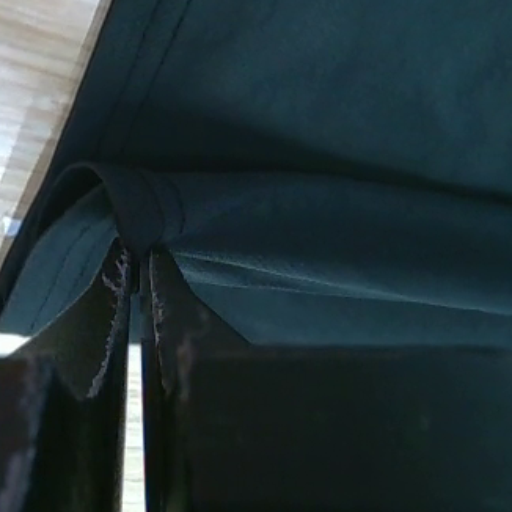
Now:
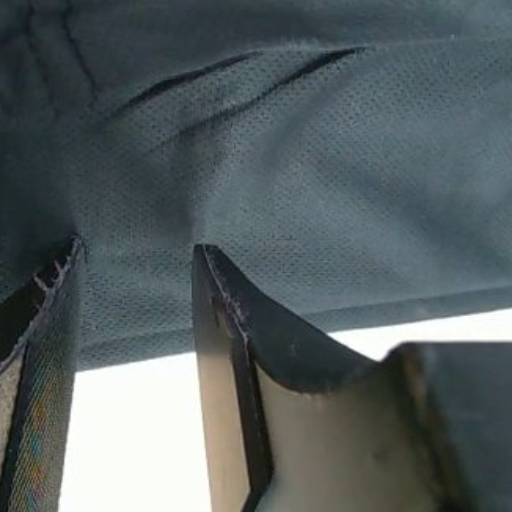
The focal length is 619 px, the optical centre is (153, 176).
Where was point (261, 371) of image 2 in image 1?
on the gripper
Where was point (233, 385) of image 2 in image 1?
on the gripper
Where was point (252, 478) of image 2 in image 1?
on the gripper
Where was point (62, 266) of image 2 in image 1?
on the gripper
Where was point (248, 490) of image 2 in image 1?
on the gripper
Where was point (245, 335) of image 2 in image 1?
on the gripper
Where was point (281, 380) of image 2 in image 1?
on the gripper
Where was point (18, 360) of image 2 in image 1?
on the gripper
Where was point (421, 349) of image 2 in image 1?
on the gripper
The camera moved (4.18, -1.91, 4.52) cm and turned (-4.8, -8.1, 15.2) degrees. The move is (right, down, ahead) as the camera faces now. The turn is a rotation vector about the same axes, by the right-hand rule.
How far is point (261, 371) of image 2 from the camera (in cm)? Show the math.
Match in image 1: it moves with the camera, so can't triangulate
Depth by eye ≈ 7.1 cm
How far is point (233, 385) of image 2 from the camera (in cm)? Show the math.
Match in image 1: it moves with the camera, so can't triangulate
Depth by eye ≈ 7.9 cm
